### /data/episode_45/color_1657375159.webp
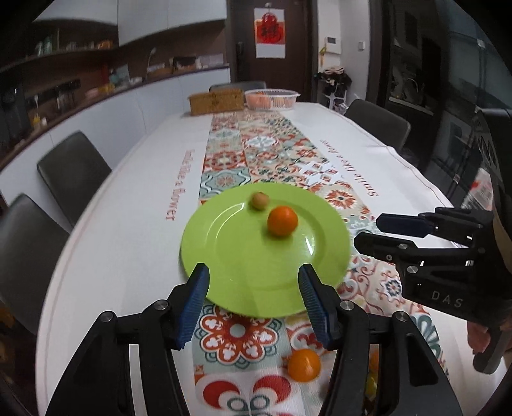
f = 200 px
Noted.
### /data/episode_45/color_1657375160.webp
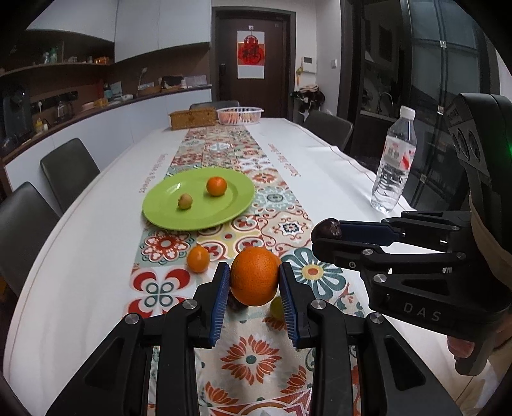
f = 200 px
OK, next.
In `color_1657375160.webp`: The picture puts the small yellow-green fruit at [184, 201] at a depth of 333 mm.
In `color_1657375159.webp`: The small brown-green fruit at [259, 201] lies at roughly 293 mm from the camera.
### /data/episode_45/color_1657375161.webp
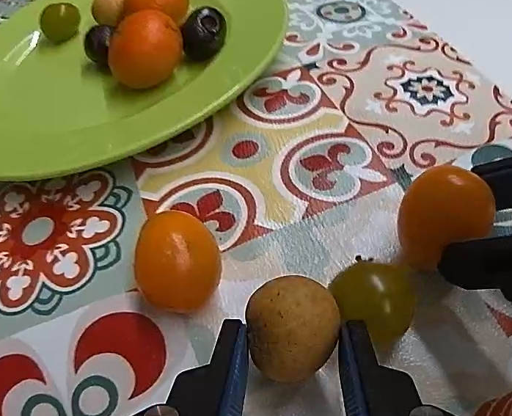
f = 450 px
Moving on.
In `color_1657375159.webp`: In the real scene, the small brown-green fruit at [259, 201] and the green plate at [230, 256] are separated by 95 mm, point to point.
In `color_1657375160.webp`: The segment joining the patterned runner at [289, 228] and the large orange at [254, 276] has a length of 207 mm.
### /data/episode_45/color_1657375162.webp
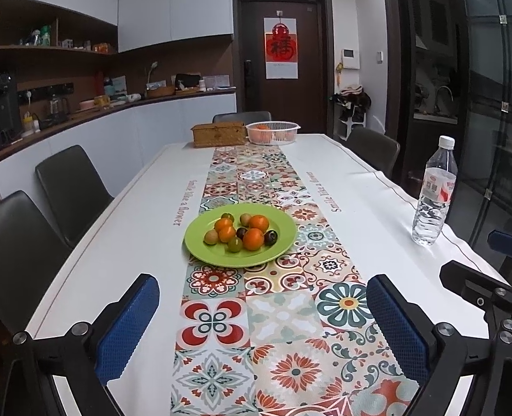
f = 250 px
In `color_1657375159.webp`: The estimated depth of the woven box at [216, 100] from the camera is 771 mm.
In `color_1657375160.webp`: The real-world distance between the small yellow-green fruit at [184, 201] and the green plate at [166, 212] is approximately 41 mm.
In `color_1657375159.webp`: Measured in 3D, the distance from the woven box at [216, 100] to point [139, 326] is 922 mm.
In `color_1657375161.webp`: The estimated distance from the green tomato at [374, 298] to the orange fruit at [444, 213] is 34 mm.
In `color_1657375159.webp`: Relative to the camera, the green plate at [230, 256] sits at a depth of 243 mm.
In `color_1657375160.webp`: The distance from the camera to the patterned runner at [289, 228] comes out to 311 mm.
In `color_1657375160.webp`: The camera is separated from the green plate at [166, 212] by 331 mm.
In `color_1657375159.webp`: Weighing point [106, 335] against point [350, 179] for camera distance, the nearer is point [106, 335].
